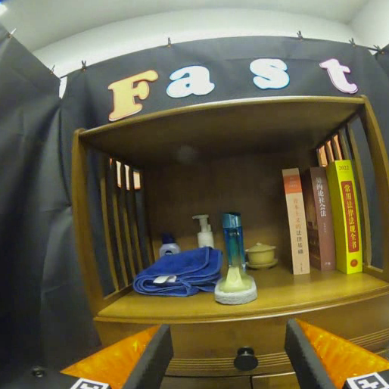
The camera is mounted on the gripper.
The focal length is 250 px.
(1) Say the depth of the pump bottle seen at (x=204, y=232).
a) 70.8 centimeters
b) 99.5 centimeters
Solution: a
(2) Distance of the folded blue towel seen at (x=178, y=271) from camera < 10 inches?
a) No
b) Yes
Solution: a
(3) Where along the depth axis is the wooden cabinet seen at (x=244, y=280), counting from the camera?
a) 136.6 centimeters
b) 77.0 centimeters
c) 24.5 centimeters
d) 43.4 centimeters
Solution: d
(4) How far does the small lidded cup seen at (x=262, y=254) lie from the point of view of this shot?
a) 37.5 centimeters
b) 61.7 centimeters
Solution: b
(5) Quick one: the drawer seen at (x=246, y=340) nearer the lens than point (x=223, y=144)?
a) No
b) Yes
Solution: b
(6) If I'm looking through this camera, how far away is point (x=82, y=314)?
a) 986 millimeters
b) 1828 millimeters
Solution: a
